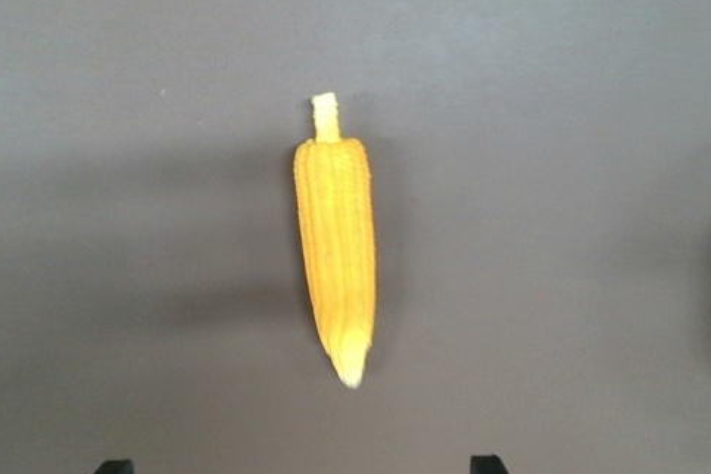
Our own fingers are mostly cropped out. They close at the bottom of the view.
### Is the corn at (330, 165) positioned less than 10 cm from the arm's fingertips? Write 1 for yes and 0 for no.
0

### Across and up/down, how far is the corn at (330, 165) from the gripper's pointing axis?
0.5 cm to the right and 9.4 cm up

